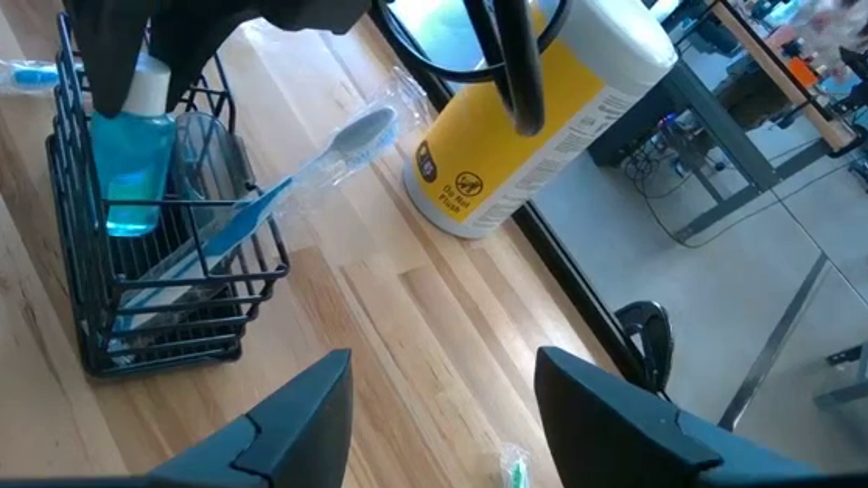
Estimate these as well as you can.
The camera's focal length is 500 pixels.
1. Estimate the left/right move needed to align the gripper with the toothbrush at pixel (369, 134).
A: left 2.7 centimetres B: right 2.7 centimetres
A
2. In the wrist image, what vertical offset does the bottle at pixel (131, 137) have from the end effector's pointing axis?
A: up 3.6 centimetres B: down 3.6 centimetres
A
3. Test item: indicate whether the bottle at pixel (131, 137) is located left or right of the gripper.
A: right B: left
B
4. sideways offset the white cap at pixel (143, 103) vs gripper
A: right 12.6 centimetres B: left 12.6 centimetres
B
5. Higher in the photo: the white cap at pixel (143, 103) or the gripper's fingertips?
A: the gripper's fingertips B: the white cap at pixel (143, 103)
B
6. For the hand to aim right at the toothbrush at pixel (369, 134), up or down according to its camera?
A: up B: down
A
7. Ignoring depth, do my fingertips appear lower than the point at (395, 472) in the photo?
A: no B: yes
A
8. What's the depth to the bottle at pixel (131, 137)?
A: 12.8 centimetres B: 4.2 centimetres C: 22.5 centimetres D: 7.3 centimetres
C
